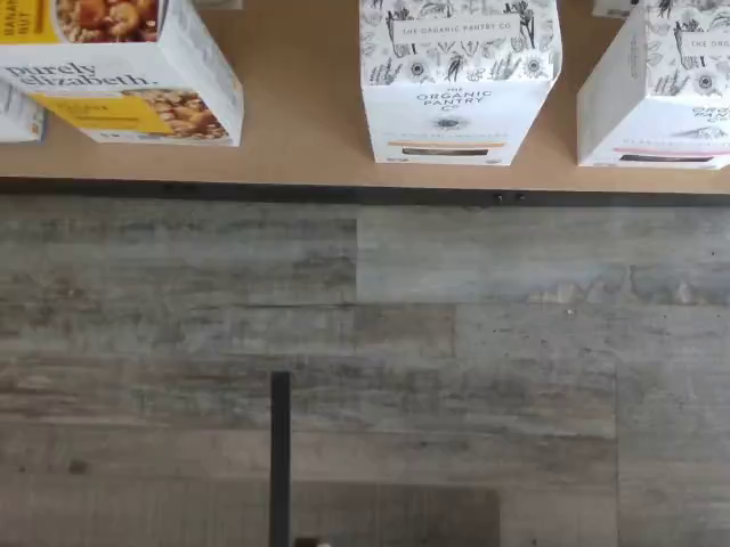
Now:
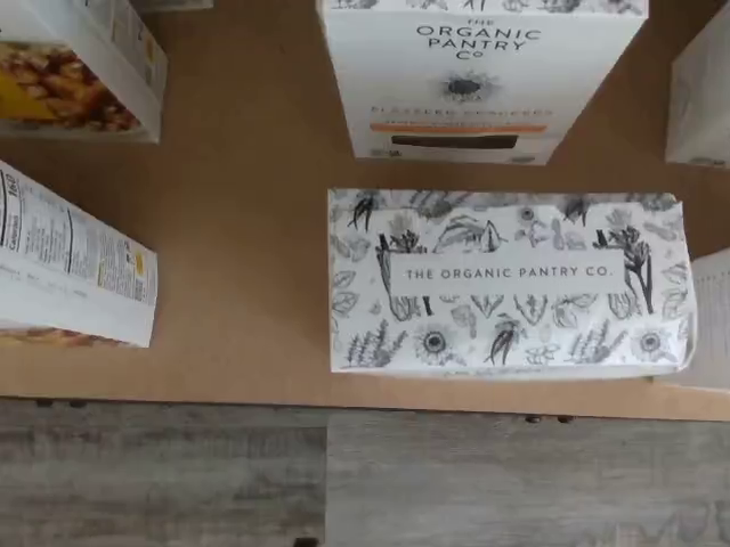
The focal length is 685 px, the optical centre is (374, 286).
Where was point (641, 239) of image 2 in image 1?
[528, 7]
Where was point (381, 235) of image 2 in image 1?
[389, 11]
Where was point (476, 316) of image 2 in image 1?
[440, 53]
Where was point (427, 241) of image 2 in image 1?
[413, 13]
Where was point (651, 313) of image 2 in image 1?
[534, 48]
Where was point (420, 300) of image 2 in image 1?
[409, 45]
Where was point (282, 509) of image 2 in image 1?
[326, 274]
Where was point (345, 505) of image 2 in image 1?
[369, 271]
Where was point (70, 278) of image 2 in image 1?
[204, 66]
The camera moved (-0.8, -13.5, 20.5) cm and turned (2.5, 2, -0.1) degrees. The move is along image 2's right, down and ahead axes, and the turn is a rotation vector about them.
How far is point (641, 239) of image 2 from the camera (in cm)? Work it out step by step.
In image 1: (528, 7)
Lens distortion: small
With the camera's turn undone = (528, 7) rotated by (-2.5, -2, 0.1) degrees = (501, 43)
Shift in y = 43 - 239 = -196 px
Pixels from centre = 43 - 286 = -243 px
Depth = (focal length × move down - pixels from centre × move ahead) / shift = (685 × (-13.5) - (-243) × 20.5) / (-196) = (-9247.5 - (-4981.5)) / (-196) = -4266 / (-196) = 21.8 cm
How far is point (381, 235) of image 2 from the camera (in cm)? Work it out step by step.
In image 1: (389, 11)
Lens distortion: small
With the camera's turn undone = (389, 11) rotated by (-2.5, -2, 0.1) degrees = (365, 45)
Shift in y = 45 - 235 = -190 px
Pixels from centre = 45 - 286 = -241 px
Depth = (focal length × move down - pixels from centre × move ahead) / shift = (685 × (-13.5) - (-241) × 20.5) / (-190) = (-9247.5 - (-4940.5)) / (-190) = -4307 / (-190) = 22.7 cm
